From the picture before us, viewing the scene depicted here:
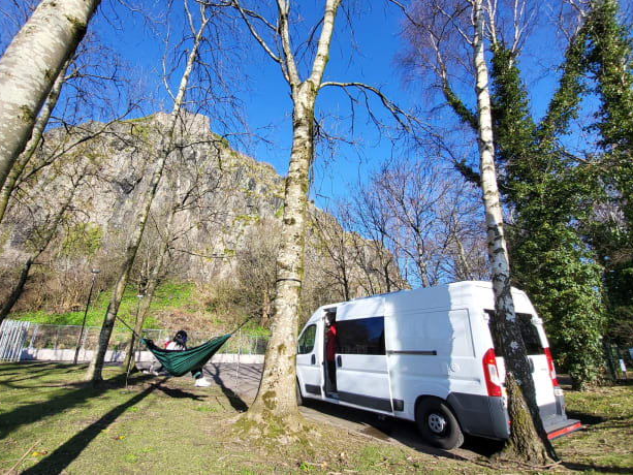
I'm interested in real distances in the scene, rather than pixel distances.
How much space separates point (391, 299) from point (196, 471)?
4.27 metres

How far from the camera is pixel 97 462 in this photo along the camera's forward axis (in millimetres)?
2900

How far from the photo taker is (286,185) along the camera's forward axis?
16.2ft

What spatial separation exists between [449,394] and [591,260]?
9.22m

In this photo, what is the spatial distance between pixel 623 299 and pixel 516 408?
16.4m

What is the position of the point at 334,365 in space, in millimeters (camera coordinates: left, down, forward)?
(-361, 2934, 7550)

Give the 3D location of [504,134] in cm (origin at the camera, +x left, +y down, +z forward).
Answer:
(-692, -383, 1283)

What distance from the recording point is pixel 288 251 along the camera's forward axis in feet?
15.2

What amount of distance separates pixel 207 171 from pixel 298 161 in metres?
7.67

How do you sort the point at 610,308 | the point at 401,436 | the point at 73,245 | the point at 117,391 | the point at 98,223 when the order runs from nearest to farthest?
the point at 401,436
the point at 117,391
the point at 610,308
the point at 73,245
the point at 98,223

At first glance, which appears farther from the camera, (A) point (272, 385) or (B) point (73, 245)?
(B) point (73, 245)

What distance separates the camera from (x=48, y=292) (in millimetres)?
21244

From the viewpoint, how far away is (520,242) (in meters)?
12.2

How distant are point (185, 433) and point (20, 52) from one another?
4.18 meters

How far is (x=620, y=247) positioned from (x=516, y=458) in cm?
1227

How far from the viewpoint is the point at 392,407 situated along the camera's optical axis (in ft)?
18.9

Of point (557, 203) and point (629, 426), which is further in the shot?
point (557, 203)

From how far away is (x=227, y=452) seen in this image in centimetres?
337

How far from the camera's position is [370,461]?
369 cm

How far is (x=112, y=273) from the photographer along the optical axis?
2395cm

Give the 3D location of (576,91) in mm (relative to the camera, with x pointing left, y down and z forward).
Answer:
(-9012, -5112, 12260)

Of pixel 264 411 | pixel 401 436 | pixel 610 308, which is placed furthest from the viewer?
pixel 610 308

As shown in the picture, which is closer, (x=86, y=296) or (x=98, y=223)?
(x=86, y=296)
